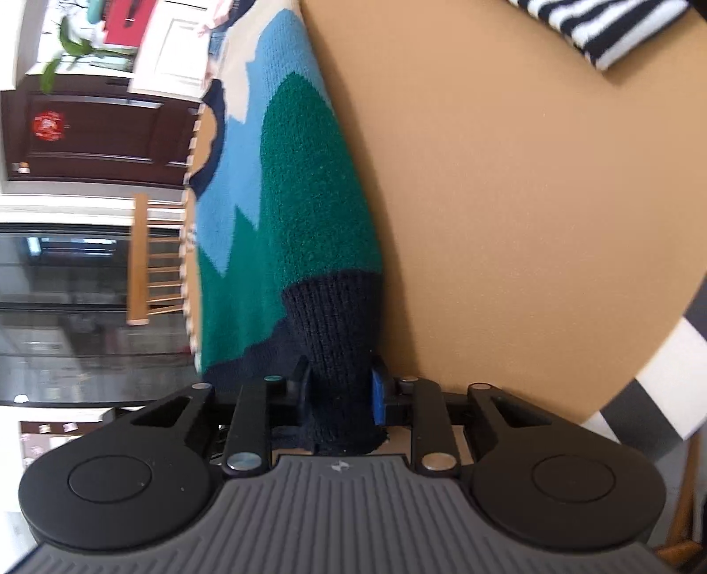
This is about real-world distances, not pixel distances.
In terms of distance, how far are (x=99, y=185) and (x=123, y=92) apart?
0.706 m

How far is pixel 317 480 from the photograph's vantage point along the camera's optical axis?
5.4 cm

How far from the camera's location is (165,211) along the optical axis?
2.053 metres

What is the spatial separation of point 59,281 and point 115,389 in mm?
995

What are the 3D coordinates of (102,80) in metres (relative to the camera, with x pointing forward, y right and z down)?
(1.213, -1.367, -1.185)

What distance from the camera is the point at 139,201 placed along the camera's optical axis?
3.055 feet

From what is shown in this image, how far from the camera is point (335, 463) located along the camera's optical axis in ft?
0.197

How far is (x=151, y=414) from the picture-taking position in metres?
0.070

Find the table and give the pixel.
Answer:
(508, 199)

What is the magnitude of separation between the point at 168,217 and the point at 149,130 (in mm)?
656

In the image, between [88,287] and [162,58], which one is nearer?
[162,58]

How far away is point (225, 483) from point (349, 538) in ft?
0.084

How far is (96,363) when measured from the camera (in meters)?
2.120

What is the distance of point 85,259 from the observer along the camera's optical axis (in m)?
1.910

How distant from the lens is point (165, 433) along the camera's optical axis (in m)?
0.061

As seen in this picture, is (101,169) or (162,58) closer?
(162,58)

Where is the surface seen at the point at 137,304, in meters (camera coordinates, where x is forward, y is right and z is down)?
(0.861, -0.622, 0.051)

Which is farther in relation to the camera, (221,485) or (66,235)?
(66,235)
